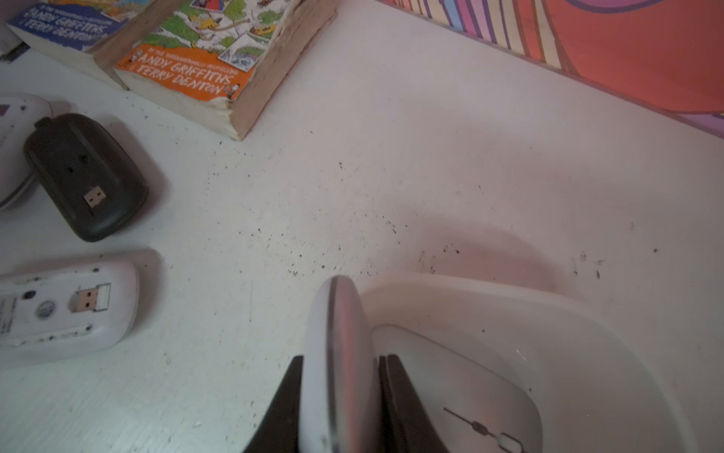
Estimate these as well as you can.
How far does the white mouse at pixel (337,353) lie from the point of view of this shot? Tell me briefly.
=> It's roughly 0.07 metres from the lens.
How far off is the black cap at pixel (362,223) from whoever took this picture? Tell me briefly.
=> I can't find the black cap in this picture.
